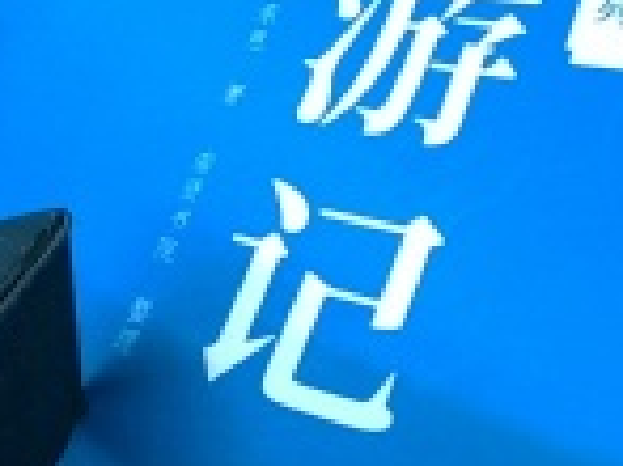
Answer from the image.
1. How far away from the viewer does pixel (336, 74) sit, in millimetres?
101 millimeters
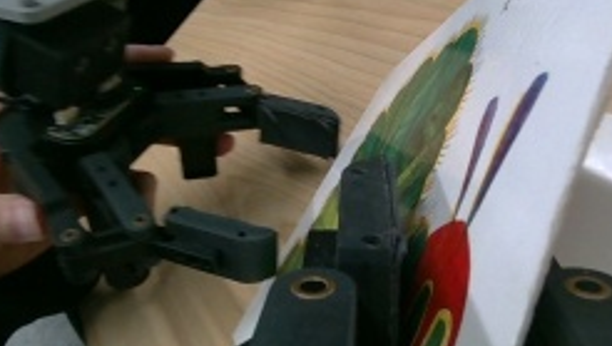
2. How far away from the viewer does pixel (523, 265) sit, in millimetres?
65 millimeters
